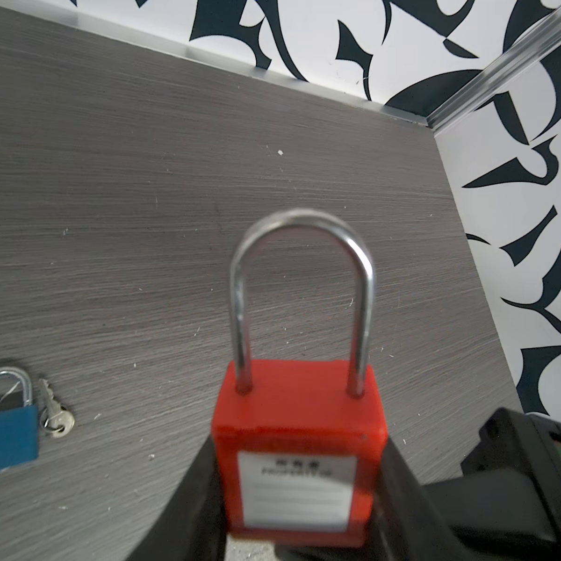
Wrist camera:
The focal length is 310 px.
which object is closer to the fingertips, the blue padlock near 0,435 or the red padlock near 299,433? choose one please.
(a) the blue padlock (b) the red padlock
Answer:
b
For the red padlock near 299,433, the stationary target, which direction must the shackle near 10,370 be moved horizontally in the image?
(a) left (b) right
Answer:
b
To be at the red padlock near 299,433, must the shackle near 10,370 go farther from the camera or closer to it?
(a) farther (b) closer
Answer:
b
